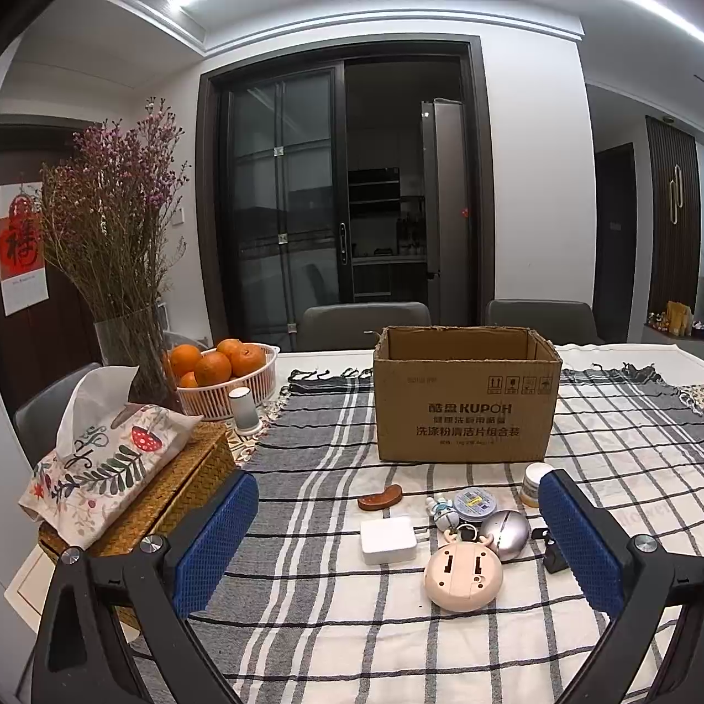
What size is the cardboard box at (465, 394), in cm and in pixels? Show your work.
True size ≈ 22.4 cm
Endpoints: (374, 394), (557, 395)
Size in pixels = √((557 - 374)² + (395 - 394)²) = 183 px
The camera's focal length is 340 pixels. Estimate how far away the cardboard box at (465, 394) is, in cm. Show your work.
Distance from the camera = focal length × true size / size in pixels = 340 × 22.4 / 183 = 41.6 cm
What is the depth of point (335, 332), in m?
0.92
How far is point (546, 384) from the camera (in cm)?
38.2
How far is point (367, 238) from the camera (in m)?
3.62
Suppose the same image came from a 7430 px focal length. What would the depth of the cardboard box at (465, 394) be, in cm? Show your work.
Distance from the camera = focal length × true size / size in pixels = 7430 × 22.4 / 183 = 909.5 cm
